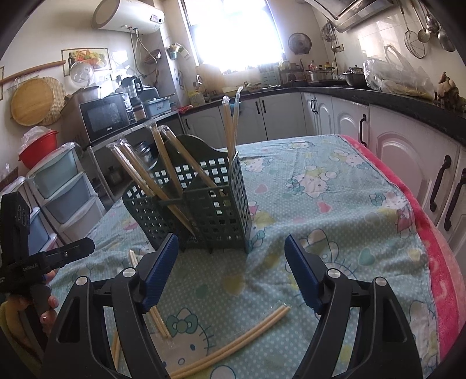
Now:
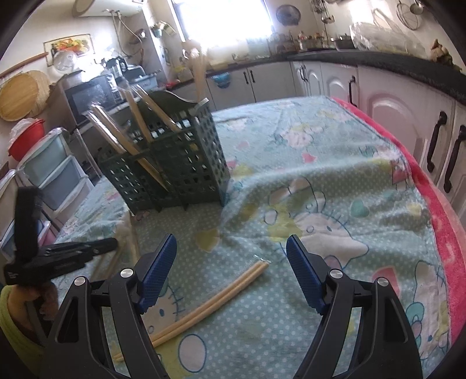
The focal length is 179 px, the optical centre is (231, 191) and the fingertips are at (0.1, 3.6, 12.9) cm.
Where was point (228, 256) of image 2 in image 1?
[254, 300]
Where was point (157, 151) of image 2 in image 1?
[189, 202]
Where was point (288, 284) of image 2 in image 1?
[306, 324]
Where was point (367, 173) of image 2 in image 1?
[376, 224]
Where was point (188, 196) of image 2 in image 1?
[215, 242]
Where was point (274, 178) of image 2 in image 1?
[294, 229]
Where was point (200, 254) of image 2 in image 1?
[228, 298]
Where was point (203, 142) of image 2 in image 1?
[236, 198]
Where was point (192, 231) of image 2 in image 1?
[220, 277]
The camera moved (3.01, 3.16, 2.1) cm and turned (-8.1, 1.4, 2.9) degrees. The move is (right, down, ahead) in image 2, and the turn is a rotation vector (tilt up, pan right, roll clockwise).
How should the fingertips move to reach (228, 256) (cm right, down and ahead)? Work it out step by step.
Same point in image 1: (254, 300)
Lens distortion: too large to triangulate
Estimated depth ≈ 17.0 cm
Right of the camera ≈ -0.3 cm
Down from the camera ≈ 6.4 cm
Offset = (right, down, depth) − fingertips = (-0.3, 6.4, 17.0) − (0.1, 3.6, 12.9) = (-0.4, 2.8, 4.1) cm
Between the fingers? no
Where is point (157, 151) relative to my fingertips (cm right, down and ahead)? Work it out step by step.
Same point in image 1: (189, 202)
Lens distortion: too large to triangulate
Estimated depth ≈ 19.3 cm
Right of the camera ≈ -8.7 cm
Down from the camera ≈ -4.7 cm
Offset = (right, down, depth) − fingertips = (-8.7, -4.7, 19.3) − (0.1, 3.6, 12.9) = (-8.8, -8.3, 6.4) cm
Between the fingers? no
